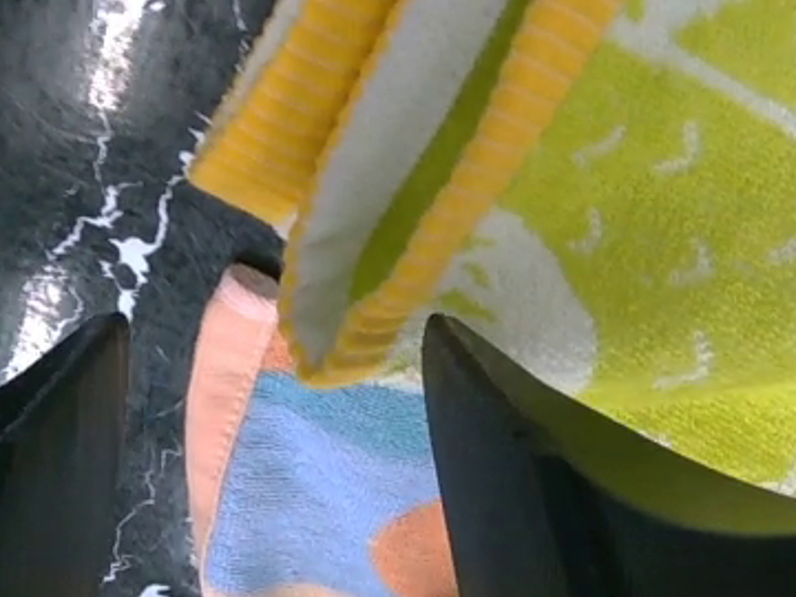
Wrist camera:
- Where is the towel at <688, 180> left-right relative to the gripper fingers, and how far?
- About 6.8 cm right, I think.
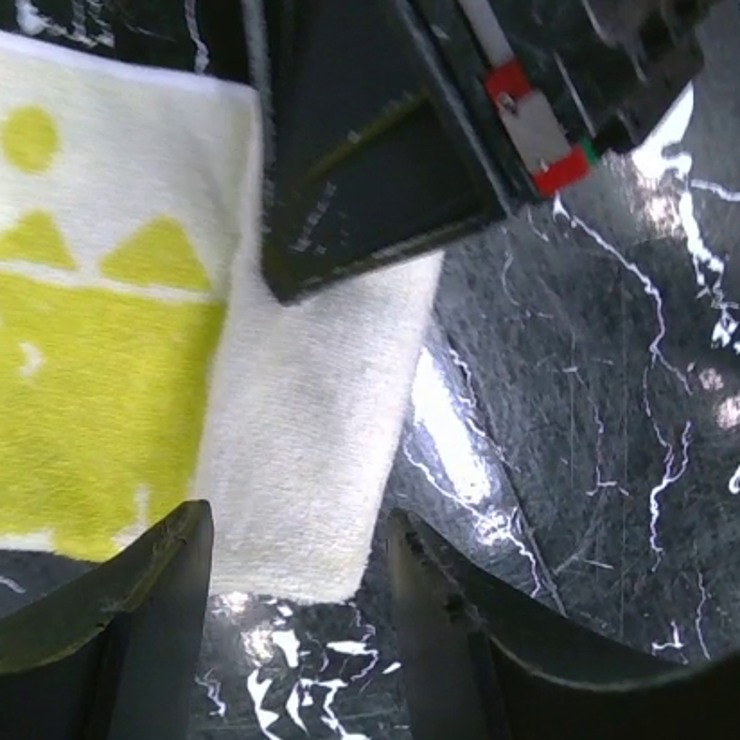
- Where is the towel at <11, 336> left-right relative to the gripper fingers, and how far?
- About 7.7 cm left, I think.
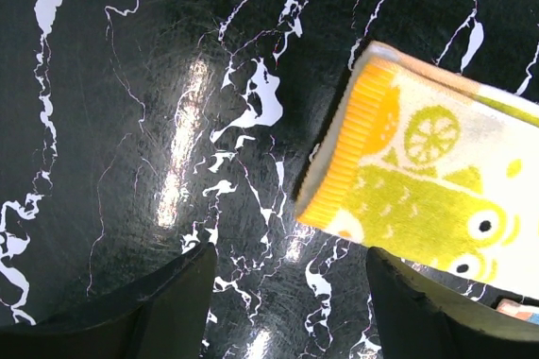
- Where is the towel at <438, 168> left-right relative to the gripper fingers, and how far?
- About 9.2 cm right, I think.
